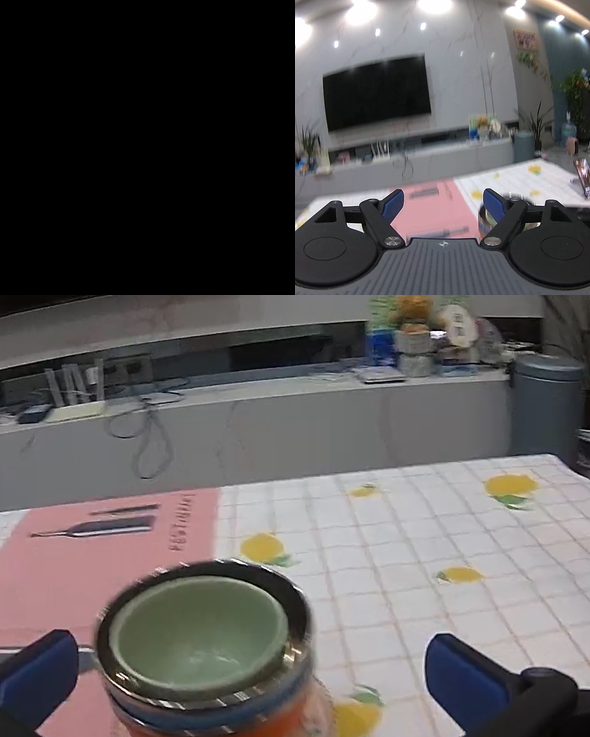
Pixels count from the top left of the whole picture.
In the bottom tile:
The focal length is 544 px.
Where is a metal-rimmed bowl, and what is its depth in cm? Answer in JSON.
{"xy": [299, 611], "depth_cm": 30.0}
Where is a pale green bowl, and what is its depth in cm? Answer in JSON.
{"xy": [198, 636], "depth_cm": 31.3}
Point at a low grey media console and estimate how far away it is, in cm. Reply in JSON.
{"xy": [190, 427], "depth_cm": 169.1}
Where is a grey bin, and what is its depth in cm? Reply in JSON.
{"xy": [548, 406], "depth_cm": 147.7}
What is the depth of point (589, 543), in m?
0.525
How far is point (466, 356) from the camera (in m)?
1.750
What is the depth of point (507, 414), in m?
1.698
